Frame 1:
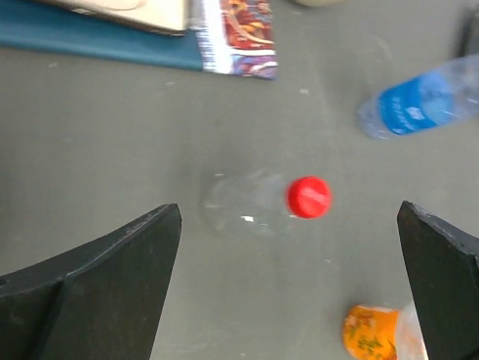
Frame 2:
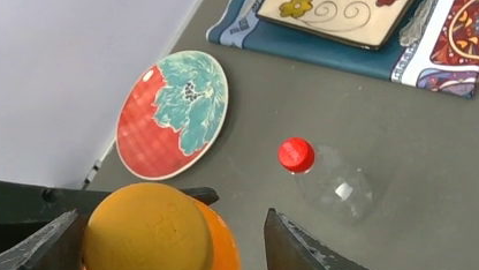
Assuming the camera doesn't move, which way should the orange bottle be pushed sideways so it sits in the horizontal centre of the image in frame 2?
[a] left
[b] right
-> b
